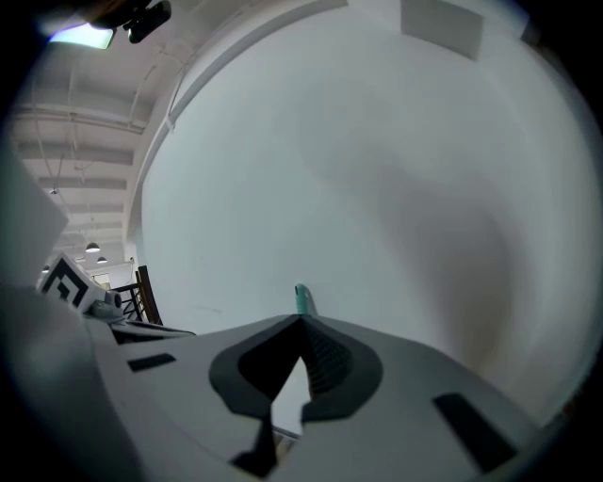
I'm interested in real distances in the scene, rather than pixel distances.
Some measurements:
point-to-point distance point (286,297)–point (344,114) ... 43.0 cm
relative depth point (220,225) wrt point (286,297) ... 7.9 cm
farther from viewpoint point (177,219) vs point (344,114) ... Point (177,219)
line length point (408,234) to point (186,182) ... 78.8 cm
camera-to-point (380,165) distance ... 22.3 cm
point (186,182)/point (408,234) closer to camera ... Point (408,234)
